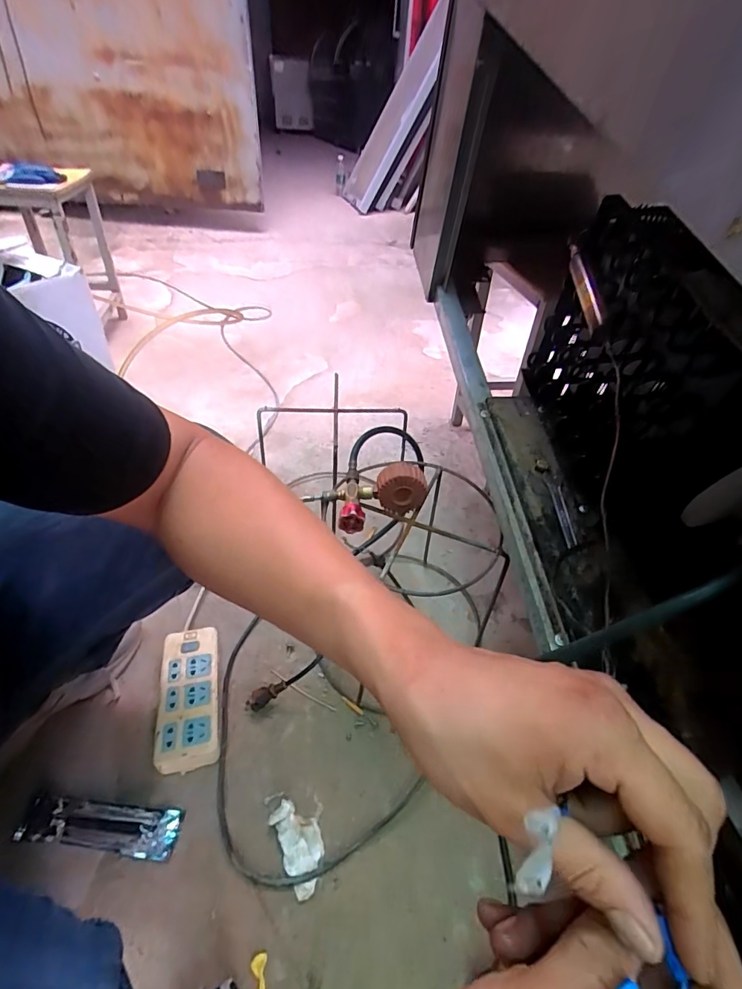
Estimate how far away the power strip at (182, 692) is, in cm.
64.6
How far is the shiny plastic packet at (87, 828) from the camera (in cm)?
53.7
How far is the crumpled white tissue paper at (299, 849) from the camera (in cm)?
53.8
